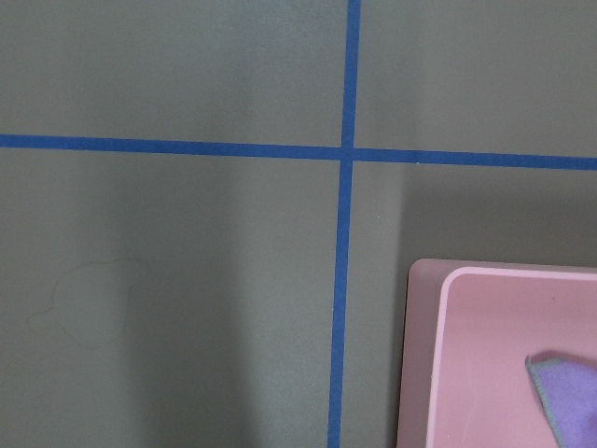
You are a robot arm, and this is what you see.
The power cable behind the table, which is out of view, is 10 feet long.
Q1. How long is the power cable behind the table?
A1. 10 feet

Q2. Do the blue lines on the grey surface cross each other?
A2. Yes, they cross.

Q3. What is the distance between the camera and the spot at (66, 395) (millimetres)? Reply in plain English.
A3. The z-distance from the camera to the spot at (66, 395) is 349 mm.

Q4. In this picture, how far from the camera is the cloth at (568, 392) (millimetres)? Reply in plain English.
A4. The cloth at (568, 392) is at a depth of 343 mm.

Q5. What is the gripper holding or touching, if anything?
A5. No gripper is visible in the photo, and nothing is seen being held.

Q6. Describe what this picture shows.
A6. A grey surface marked with two crossing blue lines has a pink container at the lower right, with a purple item partly visible inside it.

